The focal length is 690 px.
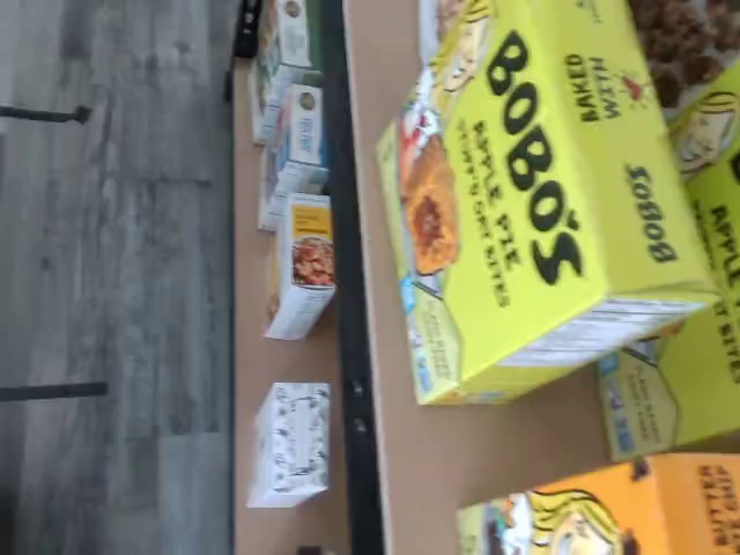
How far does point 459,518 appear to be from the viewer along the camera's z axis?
32.3 centimetres

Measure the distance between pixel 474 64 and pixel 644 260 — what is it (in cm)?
11.7

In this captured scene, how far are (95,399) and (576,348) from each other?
87.0cm

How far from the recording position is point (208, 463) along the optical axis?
99.3cm

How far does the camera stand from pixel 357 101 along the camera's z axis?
1.344 ft

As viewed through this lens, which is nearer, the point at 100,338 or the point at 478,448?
the point at 478,448

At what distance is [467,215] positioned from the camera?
293mm

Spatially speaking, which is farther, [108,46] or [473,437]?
[108,46]

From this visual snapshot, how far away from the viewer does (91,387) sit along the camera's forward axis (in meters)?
0.991

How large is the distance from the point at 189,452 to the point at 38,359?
249mm

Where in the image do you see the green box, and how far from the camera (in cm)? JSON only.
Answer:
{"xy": [544, 197], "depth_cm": 24.5}

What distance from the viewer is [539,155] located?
0.812 ft

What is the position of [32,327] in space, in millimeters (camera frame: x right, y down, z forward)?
(-497, 54, 1006)

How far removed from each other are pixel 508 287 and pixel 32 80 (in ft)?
3.778

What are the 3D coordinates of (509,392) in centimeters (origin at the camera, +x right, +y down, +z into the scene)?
(6.1, 4.9, 33.1)

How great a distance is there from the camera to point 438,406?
34.5 cm

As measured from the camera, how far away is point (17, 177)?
1.092m

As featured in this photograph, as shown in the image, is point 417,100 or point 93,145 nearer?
point 417,100
